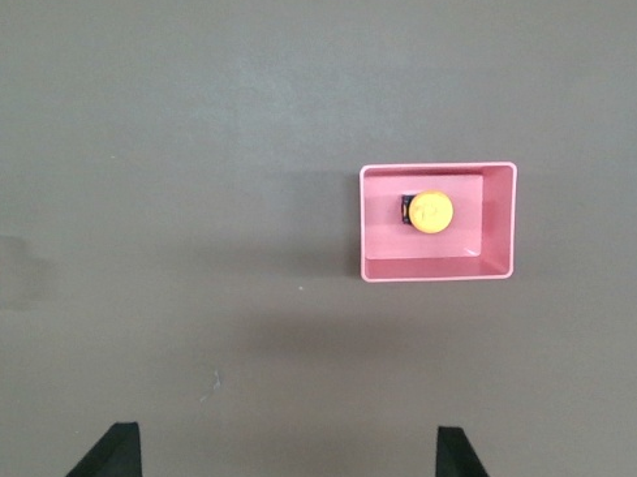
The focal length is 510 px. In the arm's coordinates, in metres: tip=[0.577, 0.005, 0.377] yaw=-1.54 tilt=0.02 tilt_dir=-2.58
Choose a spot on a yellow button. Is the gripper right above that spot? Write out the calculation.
Yellow button: pixel (431, 207)
Where the gripper would land: (308, 263)
Error right in the picture: about 0.113 m
Error up in the picture: about 0.062 m
Picture right, in the arm's axes = (cos(yaw), sin(yaw)) = (cos(-1.54), sin(-1.54)) = (0.031, -1.000)
Picture up, in the arm's axes = (-sin(yaw), cos(yaw)) = (1.000, 0.031)
Move = error right * picture right + error up * picture up = 0.113 * (0.031, -1.000) + 0.062 * (1.000, 0.031) = (0.066, -0.111) m
Goal = tip + move = (0.577, 0.005) + (0.066, -0.111) = (0.643, -0.106) m
Distance to move = sqrt(0.066^2 + (-0.111)^2) = 0.129 m
Lined up (within 0.02 m)? 0.129 >= 0.02, so no
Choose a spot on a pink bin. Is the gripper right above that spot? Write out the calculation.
Pink bin: pixel (474, 248)
Where the gripper would land: (308, 263)
Error right in the picture: about 0.180 m
Error up in the picture: about 0.014 m
Picture right, in the arm's axes = (cos(yaw), sin(yaw)) = (cos(-1.54), sin(-1.54)) = (0.031, -1.000)
Picture up, in the arm's axes = (-sin(yaw), cos(yaw)) = (1.000, 0.031)
Move = error right * picture right + error up * picture up = 0.180 * (0.031, -1.000) + 0.014 * (1.000, 0.031) = (0.020, -0.180) m
Goal = tip + move = (0.577, 0.005) + (0.020, -0.180) = (0.597, -0.175) m
Distance to move = sqrt(0.020^2 + (-0.180)^2) = 0.181 m
Lined up (within 0.02 m)? 0.181 >= 0.02, so no
